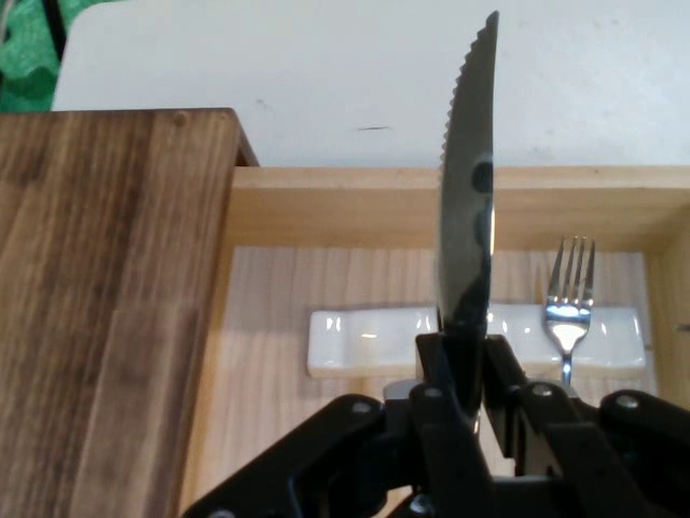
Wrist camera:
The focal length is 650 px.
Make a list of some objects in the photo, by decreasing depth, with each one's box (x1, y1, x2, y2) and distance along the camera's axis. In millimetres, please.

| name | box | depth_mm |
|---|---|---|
| light wooden tray | [181, 167, 690, 507] | 471 |
| white ceramic cutlery rest | [307, 303, 645, 378] | 428 |
| silver fork | [544, 236, 595, 385] | 409 |

